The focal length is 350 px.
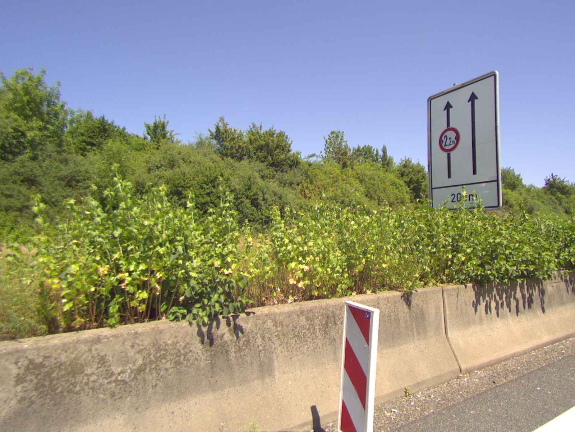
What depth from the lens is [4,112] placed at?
22824 millimetres

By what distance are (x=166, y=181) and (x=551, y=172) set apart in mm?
67739

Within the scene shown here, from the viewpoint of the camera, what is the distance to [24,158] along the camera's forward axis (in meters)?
21.7

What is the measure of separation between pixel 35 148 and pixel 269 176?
16.9m

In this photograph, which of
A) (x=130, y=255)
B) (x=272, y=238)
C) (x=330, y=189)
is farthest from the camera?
(x=330, y=189)

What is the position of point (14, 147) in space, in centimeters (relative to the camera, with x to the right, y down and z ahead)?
(-1692, -409, 2194)

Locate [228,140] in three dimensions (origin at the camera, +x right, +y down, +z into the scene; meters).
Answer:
(-5.28, -6.37, 31.31)

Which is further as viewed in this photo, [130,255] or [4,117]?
[4,117]

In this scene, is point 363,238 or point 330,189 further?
point 330,189

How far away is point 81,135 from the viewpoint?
2973cm

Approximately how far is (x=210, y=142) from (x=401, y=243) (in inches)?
1191

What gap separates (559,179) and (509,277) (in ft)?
244

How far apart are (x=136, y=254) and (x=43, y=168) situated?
24.9 m

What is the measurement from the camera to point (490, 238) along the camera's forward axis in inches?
165

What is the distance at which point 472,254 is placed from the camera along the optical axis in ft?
13.7

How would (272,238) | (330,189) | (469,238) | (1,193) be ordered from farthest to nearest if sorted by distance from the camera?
1. (330,189)
2. (1,193)
3. (469,238)
4. (272,238)

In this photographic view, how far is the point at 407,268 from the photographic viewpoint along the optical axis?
3.47 m

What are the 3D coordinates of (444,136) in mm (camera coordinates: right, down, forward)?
(2702, -1313, 6133)

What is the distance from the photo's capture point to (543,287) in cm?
482

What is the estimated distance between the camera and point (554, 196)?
61.9 m

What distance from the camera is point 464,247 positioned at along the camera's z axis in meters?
3.96

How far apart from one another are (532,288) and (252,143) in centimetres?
2951

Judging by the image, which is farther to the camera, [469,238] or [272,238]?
[469,238]
